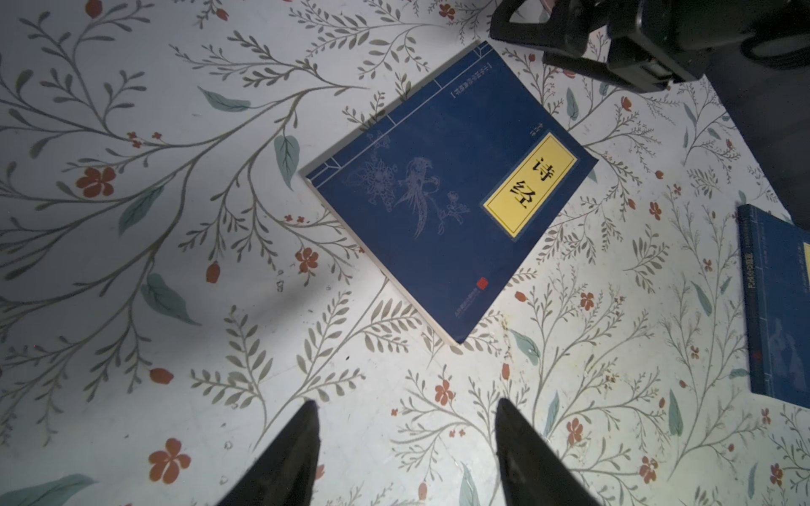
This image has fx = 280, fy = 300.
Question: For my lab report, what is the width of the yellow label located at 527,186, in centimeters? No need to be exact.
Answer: Approximately 3 centimeters.

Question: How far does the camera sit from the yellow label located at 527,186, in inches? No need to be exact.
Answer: Approximately 8 inches.

